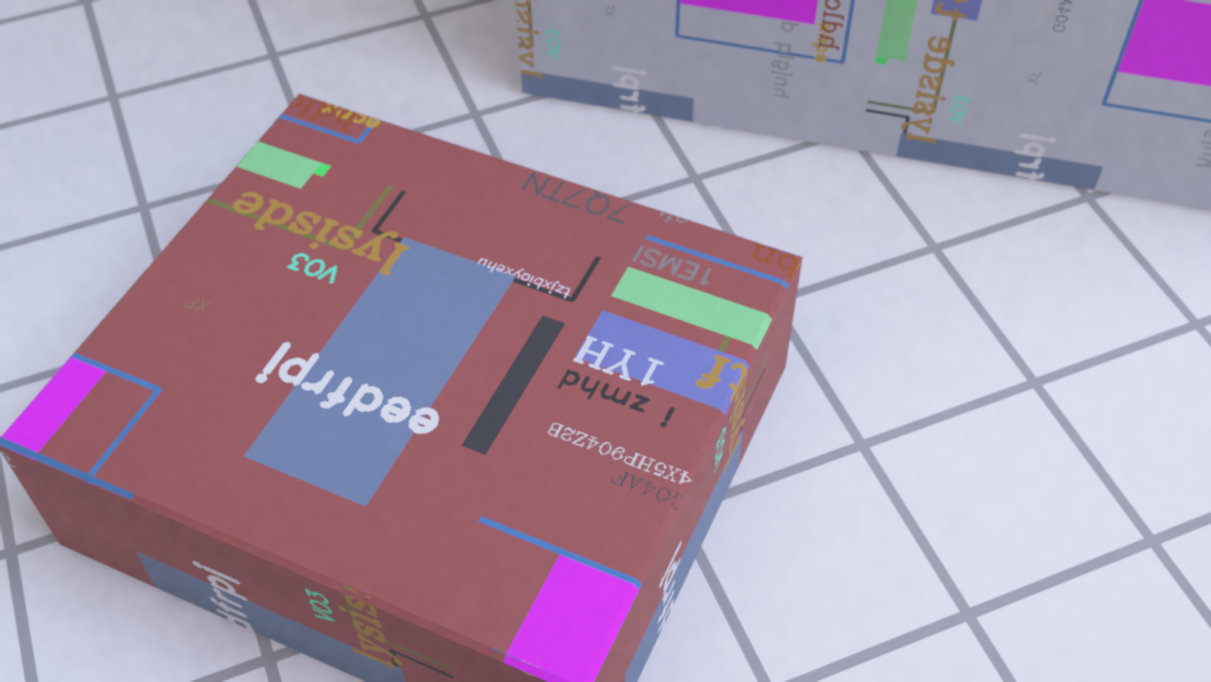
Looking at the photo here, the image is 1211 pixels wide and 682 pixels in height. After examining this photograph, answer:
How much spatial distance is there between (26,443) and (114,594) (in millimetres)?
29

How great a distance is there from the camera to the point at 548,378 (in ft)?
0.602

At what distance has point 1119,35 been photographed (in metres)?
0.216

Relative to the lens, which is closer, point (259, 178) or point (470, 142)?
point (259, 178)

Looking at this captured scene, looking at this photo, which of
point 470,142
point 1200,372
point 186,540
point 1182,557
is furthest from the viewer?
point 470,142

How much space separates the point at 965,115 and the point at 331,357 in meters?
0.116

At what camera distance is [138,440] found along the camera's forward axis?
0.584ft

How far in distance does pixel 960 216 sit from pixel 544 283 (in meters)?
0.084

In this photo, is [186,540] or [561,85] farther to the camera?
[561,85]

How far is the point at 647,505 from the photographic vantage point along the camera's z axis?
0.171 m

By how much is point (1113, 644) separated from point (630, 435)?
73 millimetres

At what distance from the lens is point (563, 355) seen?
186 millimetres

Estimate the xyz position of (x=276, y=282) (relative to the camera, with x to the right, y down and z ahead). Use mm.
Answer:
(-46, -8, 194)

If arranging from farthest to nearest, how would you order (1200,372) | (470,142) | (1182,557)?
(470,142) → (1200,372) → (1182,557)

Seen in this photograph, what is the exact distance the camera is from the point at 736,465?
0.204 metres

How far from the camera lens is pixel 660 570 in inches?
6.86

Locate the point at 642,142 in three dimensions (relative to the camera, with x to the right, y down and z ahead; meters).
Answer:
(0.007, -0.036, 0.250)

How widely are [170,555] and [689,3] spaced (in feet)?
0.396

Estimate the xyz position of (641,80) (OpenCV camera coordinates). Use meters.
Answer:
(0.006, -0.046, 0.248)

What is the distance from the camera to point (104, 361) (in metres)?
0.186

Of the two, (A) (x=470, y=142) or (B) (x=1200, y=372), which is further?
(A) (x=470, y=142)

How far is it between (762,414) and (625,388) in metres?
0.036

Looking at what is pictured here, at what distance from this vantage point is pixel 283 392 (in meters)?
0.183
